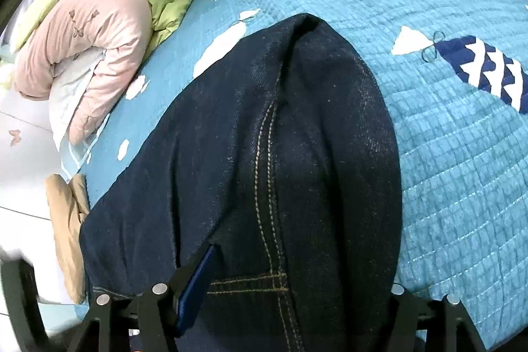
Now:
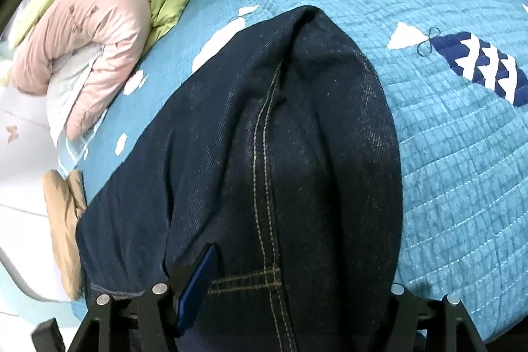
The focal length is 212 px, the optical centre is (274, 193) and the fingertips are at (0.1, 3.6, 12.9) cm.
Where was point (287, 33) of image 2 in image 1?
[289, 39]
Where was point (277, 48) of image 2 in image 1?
[278, 56]
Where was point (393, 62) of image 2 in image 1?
[397, 68]
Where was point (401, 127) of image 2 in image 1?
[405, 137]
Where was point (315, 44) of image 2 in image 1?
[315, 49]
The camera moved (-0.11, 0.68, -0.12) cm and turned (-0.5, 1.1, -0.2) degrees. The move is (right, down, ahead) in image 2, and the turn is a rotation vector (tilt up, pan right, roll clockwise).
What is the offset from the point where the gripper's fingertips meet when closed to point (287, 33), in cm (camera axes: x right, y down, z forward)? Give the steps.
Same point in image 1: (289, 39)
Lens distortion: too large to triangulate
Depth ≈ 13.0 cm
Right of the camera ≈ 1.0 cm
Down from the camera ≈ -12.5 cm
Offset = (right, down, depth) - fingertips = (1.0, -12.5, 13.0) - (0.1, 3.6, 12.9) = (0.9, -16.1, 0.1) cm
Would the fingertips close on that exact spot? no
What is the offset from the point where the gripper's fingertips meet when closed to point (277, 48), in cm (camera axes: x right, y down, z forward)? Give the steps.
Same point in image 1: (278, 56)
Lens distortion: too large to triangulate
Depth ≈ 13.1 cm
Right of the camera ≈ 0.2 cm
Down from the camera ≈ -10.8 cm
Offset = (right, down, depth) - fingertips = (0.2, -10.8, 13.1) - (0.1, 3.6, 12.9) = (0.1, -14.4, 0.2) cm
Would the fingertips close on that exact spot? no
